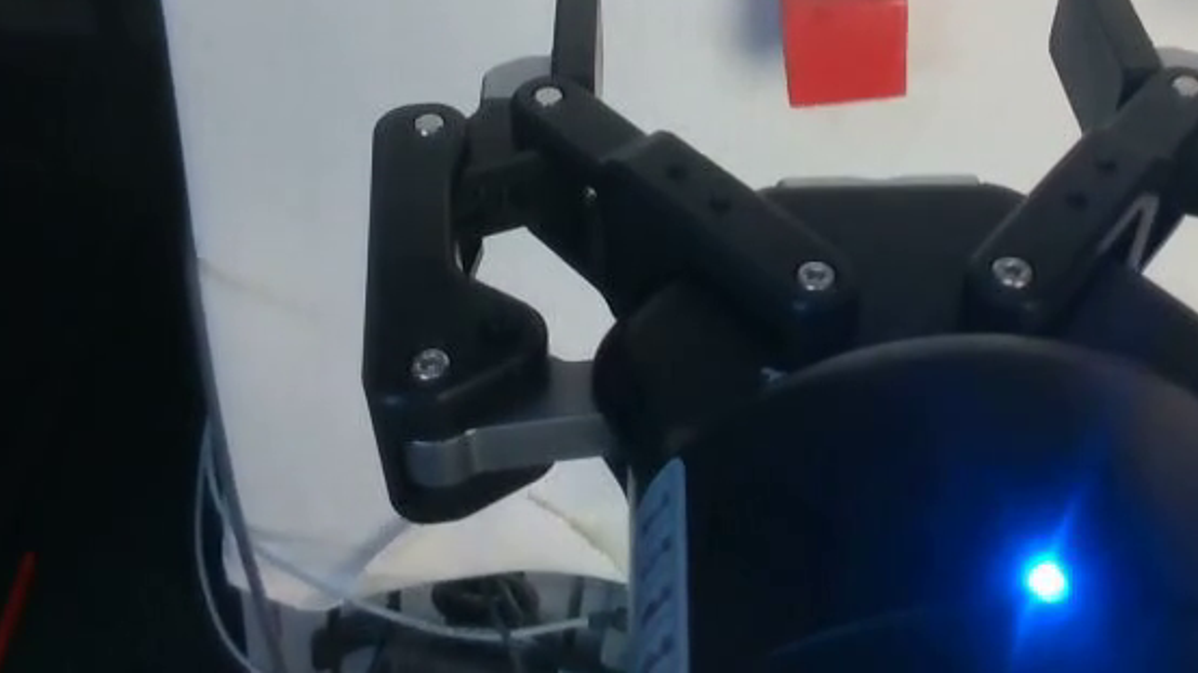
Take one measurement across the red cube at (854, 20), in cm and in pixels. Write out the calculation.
True size ≈ 4.9 cm
Edge pixels: (784, 27), (906, 15)
Apparent size = sqrt((906 - 784)^2 + (27 - 15)^2) = 123 px
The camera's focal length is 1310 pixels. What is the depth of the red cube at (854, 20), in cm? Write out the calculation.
Distance = focal length * true size / apparent size = 1310 * 4.9 / 123 = 52.2 cm
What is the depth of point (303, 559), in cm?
85.7
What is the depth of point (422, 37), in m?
0.591
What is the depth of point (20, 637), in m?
1.030
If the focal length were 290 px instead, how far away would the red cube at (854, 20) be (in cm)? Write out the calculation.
Distance = focal length * true size / apparent size = 290 * 4.9 / 123 = 11.6 cm
